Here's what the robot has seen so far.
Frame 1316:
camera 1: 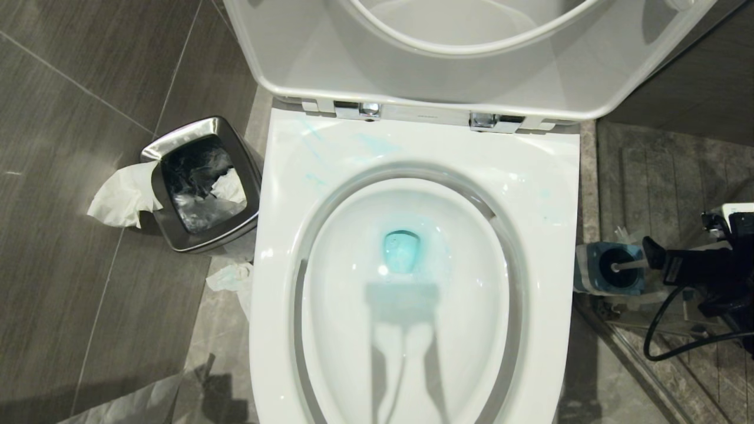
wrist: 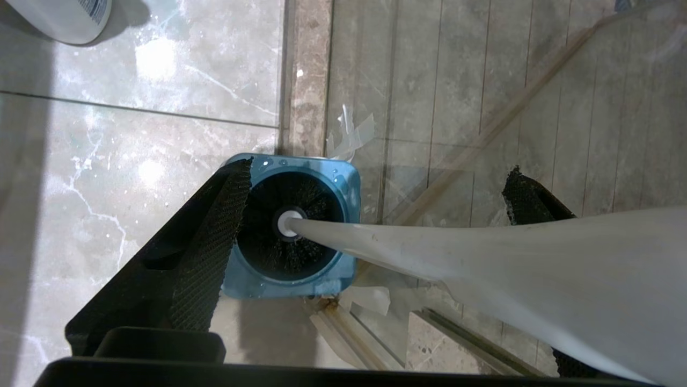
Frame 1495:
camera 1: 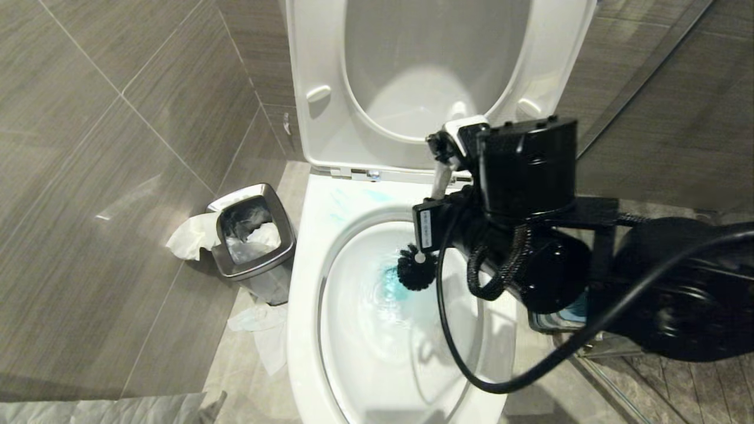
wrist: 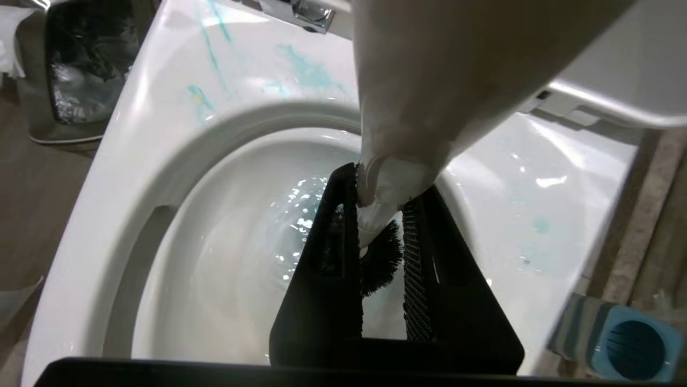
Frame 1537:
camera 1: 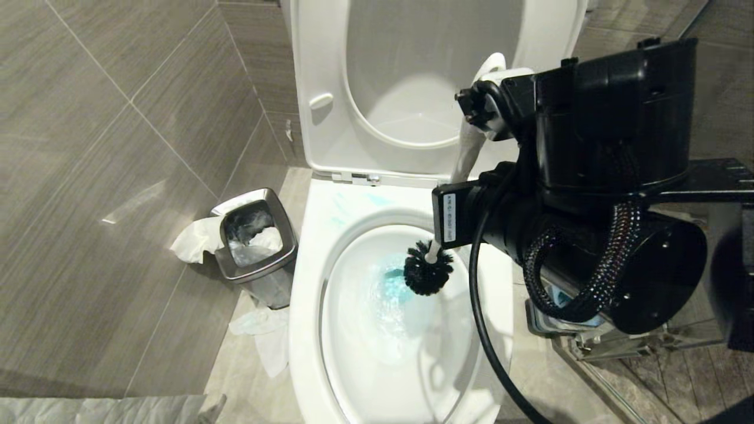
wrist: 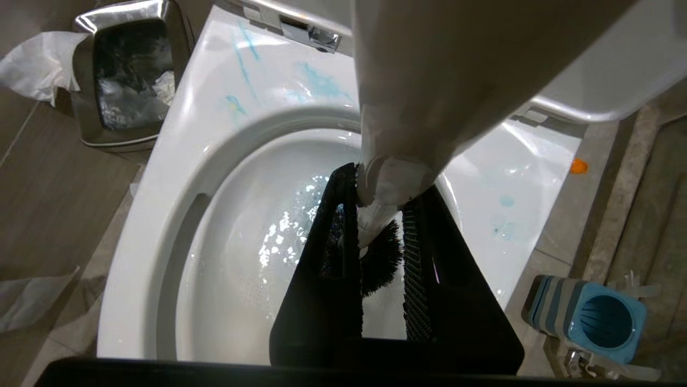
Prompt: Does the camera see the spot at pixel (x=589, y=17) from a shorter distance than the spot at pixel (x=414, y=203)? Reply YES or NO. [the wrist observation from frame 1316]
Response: NO

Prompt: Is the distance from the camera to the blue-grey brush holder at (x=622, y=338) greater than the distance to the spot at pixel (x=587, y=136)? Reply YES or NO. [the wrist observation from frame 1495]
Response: YES

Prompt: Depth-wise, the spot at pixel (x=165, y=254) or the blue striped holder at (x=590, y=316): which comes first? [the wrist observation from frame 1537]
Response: the spot at pixel (x=165, y=254)

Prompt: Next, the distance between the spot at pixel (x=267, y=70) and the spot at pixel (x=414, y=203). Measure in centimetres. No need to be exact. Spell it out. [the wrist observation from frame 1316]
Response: twenty-four centimetres

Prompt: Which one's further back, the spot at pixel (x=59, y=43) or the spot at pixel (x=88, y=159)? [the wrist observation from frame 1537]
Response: the spot at pixel (x=88, y=159)

